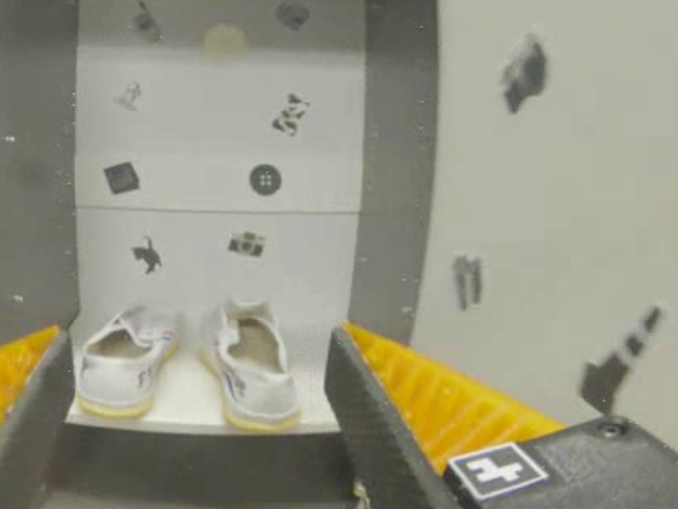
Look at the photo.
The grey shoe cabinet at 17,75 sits 394 mm from the camera.
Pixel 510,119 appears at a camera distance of 327 mm.
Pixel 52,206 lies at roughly 507 mm from the camera.
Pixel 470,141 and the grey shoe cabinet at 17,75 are 409 mm apart.
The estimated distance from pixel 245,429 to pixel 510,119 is 364 mm.
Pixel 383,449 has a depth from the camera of 118 mm.
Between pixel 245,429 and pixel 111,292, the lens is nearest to pixel 245,429.
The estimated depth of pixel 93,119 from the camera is 541 mm.
